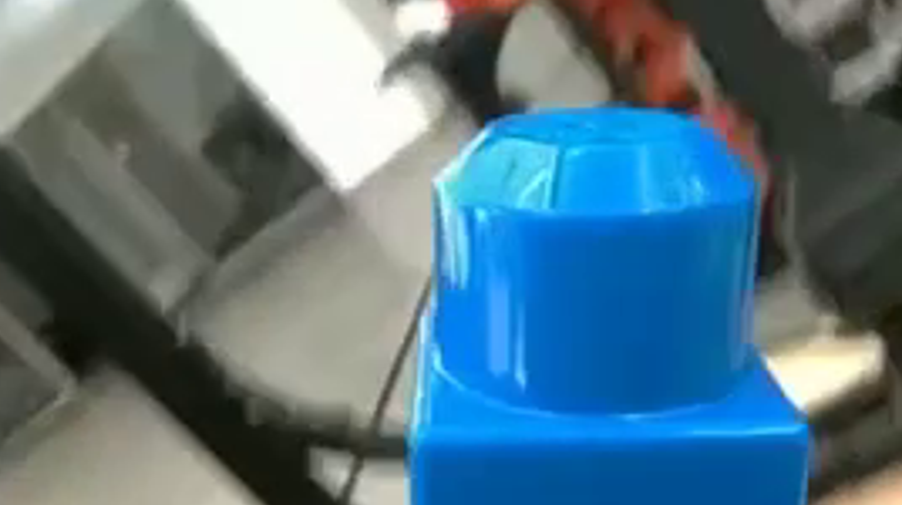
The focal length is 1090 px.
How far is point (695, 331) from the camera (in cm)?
8.4
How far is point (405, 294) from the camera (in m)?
4.481
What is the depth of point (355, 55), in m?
5.165
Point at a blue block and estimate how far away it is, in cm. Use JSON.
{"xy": [607, 429], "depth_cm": 8.3}
